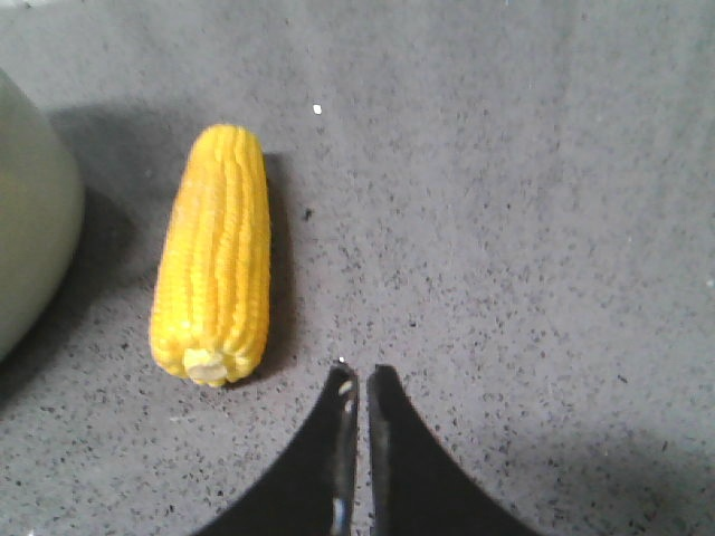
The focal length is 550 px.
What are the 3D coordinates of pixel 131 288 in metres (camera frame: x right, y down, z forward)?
(-0.129, 0.018, 0.307)

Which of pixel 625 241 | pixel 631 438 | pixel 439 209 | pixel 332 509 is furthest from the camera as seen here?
pixel 439 209

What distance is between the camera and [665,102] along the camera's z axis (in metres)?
0.319

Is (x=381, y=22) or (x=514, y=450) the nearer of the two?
(x=514, y=450)

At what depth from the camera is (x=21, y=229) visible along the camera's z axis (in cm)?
26.9

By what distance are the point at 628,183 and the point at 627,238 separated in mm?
37

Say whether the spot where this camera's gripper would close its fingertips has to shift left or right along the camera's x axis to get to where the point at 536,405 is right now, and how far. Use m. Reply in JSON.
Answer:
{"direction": "right", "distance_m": 0.072}

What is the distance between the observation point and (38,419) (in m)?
0.267

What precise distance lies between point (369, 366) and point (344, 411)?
16.1 centimetres

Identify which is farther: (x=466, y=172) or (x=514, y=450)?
(x=466, y=172)

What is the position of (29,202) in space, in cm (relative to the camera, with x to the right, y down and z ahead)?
(-16.4, -2.7, 27.3)

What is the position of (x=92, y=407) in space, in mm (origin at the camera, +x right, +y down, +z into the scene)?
(-130, 73, 266)

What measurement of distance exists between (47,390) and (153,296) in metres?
0.067

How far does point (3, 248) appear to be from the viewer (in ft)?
0.855

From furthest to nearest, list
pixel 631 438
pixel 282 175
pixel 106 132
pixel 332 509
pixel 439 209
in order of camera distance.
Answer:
1. pixel 106 132
2. pixel 282 175
3. pixel 439 209
4. pixel 631 438
5. pixel 332 509

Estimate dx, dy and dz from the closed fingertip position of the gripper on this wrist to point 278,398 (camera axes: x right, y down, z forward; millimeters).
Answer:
(-39, 33, 133)

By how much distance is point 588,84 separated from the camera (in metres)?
0.340

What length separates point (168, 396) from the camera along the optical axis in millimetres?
262

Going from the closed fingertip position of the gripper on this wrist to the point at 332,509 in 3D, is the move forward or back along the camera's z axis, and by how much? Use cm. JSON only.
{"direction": "back", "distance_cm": 5.1}

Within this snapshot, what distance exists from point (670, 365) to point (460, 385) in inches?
3.38

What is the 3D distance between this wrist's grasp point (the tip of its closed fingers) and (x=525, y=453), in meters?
0.127

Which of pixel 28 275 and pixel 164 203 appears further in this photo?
pixel 164 203

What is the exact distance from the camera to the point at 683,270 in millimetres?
252

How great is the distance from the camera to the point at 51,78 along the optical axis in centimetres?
46.8

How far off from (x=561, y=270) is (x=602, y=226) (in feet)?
0.114

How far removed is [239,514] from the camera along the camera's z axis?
6.6cm

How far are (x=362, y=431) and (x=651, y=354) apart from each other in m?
0.187
